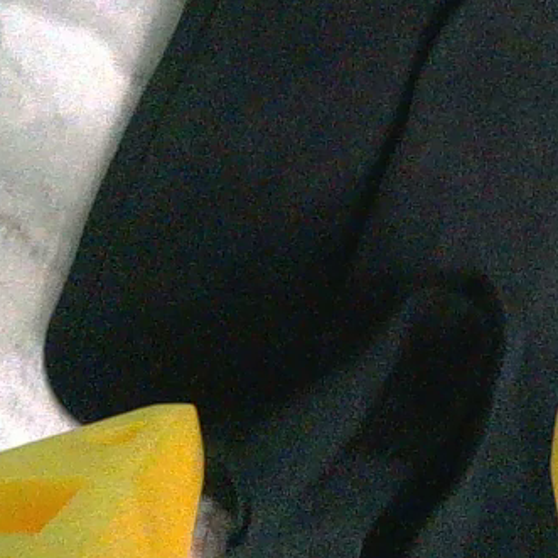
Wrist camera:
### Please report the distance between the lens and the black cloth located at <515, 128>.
15.5 cm

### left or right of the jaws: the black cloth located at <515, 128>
right

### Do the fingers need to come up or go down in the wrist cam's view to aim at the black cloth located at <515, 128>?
up

